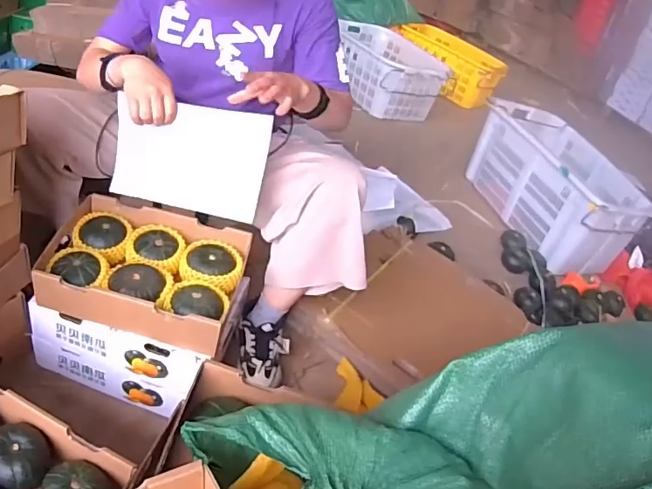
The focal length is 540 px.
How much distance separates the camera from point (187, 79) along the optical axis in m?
0.956

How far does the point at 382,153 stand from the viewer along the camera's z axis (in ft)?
7.006

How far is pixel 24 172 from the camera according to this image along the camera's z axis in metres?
0.986

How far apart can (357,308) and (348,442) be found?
0.718 meters

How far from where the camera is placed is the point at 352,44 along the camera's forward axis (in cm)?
222.8

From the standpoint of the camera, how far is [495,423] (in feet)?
1.639

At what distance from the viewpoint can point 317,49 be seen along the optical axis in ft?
3.216

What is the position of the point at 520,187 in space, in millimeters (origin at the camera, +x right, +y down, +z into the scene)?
(673, -212, 1770)

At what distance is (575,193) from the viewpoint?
156.9 cm

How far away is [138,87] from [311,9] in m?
0.361

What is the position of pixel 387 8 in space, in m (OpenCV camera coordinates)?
(0.342, -1.215, 2.560)

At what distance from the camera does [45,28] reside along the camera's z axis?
54.35 inches

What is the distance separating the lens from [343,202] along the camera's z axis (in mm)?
907

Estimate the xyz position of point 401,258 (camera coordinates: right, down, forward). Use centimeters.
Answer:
(19.5, 3.2, 139.0)

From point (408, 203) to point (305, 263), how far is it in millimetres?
787
